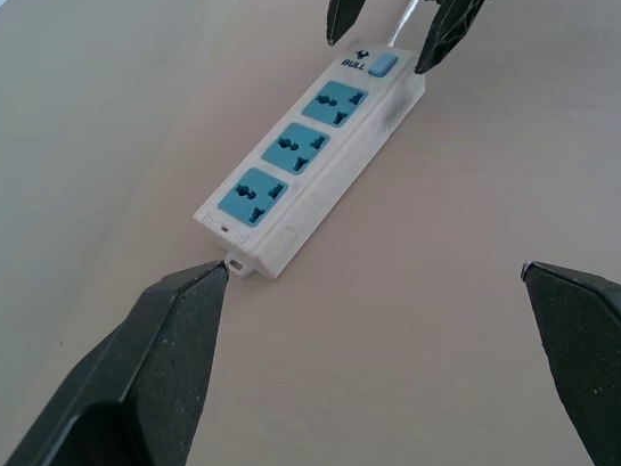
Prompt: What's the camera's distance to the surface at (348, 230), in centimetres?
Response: Roughly 28 cm from the viewpoint.

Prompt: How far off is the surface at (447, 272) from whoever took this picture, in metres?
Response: That's 0.25 m.

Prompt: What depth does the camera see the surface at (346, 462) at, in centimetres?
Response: I'd say 21 cm.

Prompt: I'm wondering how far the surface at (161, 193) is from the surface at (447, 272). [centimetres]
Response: approx 22 cm

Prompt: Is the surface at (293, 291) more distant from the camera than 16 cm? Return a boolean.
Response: true

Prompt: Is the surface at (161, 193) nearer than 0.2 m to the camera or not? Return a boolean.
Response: false

